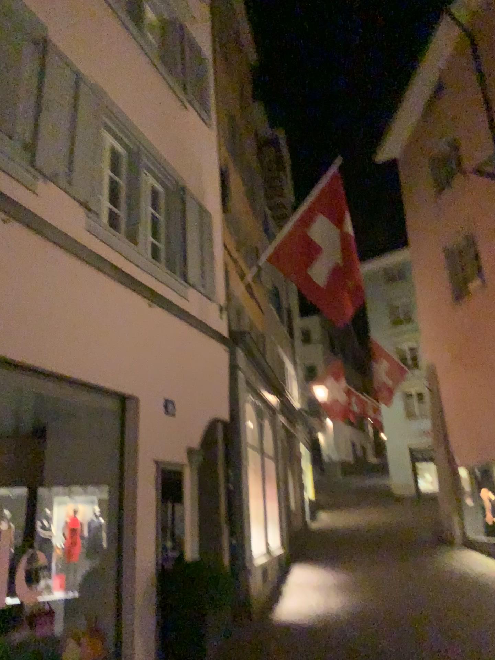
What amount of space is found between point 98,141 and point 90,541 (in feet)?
11.3

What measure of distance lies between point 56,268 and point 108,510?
2.11m

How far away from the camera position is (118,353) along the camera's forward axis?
475cm

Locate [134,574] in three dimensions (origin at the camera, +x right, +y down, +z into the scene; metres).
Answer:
(-0.92, 2.05, 4.47)

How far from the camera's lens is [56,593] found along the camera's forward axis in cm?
395

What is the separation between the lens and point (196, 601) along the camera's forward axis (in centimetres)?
454

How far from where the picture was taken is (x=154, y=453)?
4.93 meters

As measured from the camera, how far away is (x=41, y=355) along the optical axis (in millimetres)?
3869

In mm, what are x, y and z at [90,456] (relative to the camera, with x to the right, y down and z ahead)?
(-1321, 1128, 4641)

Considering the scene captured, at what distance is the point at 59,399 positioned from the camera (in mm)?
4277

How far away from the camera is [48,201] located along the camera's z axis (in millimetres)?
4180

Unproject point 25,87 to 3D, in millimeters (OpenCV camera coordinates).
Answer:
(-1672, -1783, 4156)

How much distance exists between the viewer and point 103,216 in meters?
4.84

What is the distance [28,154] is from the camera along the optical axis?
4066 millimetres
